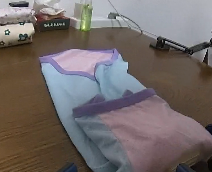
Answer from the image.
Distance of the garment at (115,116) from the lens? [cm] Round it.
21 cm.
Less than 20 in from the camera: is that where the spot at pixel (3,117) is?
Yep.
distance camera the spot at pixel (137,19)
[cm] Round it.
90 cm.
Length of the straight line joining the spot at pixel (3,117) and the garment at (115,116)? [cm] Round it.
14 cm.
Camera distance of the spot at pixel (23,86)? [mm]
317 mm.
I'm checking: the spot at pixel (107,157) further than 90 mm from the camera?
Yep.
